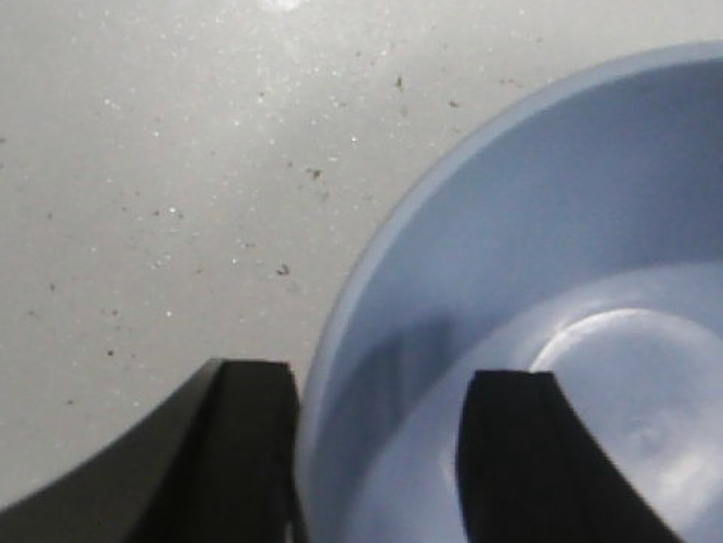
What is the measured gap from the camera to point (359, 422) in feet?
0.42

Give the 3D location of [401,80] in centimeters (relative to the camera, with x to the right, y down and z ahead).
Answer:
(0.9, -4.4, 16.9)

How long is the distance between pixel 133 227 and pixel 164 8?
0.05m

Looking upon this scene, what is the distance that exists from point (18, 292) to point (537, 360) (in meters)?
0.12

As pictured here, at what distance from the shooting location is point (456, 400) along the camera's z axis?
0.15m

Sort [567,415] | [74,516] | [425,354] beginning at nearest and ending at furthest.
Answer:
[74,516] → [567,415] → [425,354]

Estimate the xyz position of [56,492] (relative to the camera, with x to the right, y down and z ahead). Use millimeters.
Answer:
(-32, 23, 81)

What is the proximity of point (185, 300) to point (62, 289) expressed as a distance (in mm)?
27

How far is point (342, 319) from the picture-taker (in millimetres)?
117

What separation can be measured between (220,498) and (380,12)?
0.12 meters

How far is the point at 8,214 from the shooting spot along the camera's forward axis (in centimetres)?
17.1

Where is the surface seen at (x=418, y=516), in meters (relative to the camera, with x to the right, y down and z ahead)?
(0.011, 0.045, 0.139)

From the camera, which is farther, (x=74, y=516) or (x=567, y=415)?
(x=567, y=415)

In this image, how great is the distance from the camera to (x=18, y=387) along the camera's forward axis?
0.17 metres

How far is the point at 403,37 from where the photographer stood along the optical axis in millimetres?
169

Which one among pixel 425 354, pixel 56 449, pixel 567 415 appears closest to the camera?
pixel 567 415

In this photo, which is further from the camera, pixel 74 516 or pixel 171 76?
pixel 171 76

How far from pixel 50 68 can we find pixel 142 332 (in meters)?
0.06

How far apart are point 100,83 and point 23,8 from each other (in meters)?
0.03

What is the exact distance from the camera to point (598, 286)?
6.11 inches

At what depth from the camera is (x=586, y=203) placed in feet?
0.46

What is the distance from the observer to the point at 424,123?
16.8 centimetres
